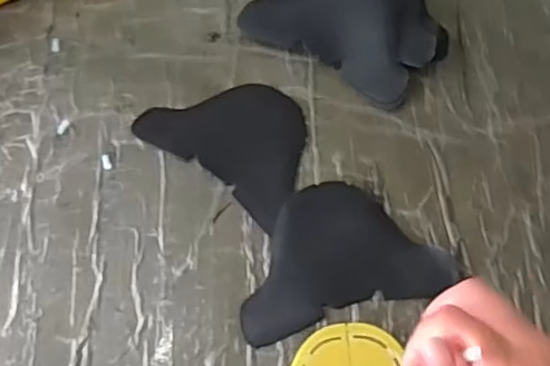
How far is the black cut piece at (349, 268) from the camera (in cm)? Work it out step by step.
Edge pixels: (240, 329), (459, 266)
Real size ≈ 15.2 cm
Apparent size = √((459 - 240)² + (329 - 266)²) = 228 px
Focal length ≈ 630 px
Distance = focal length × real size / apparent size = 630 × 15.2 / 228 = 42.0 cm
